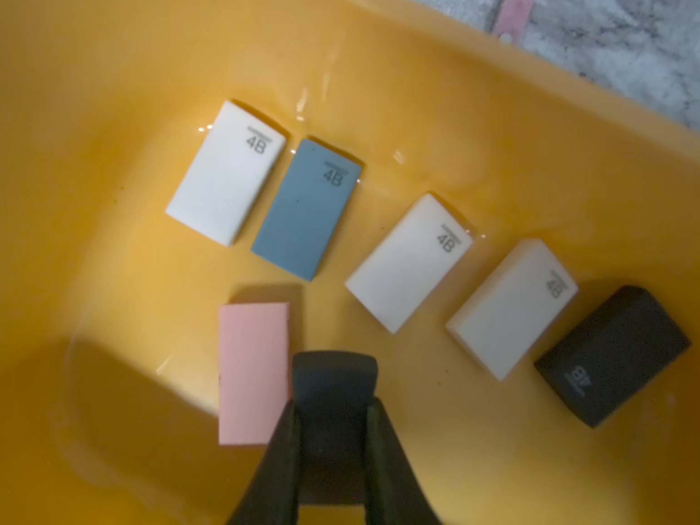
Is the pixel column number of the shallow yellow plastic tub located at [71, 81] higher than that of the image's centre column?

No.

Suppose the arm on whichever side of the frame is closer handles the shallow yellow plastic tub located at [71, 81]. Is that the left-side arm?

Yes.

If only the left half of the picture were blacked out, would the white eraser located at [210, 204] be mostly blacked out too?

Yes.

Could the gripper sweep through the whole right half of the photo and hit the white eraser located at [210, 204]?

No.

